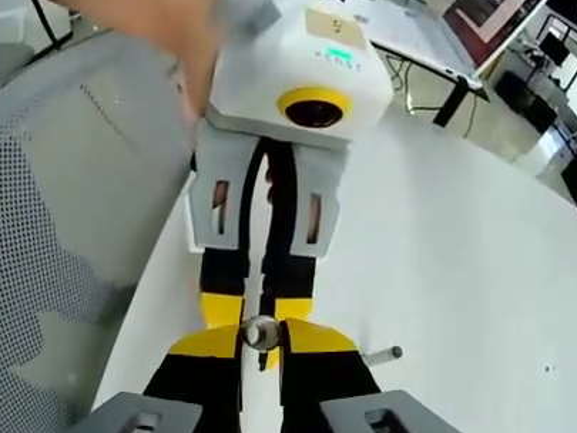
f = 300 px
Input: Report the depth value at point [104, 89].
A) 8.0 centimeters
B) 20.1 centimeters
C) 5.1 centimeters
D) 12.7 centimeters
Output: B
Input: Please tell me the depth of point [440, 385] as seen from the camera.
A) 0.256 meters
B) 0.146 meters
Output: A
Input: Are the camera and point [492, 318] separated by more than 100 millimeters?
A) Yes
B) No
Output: A
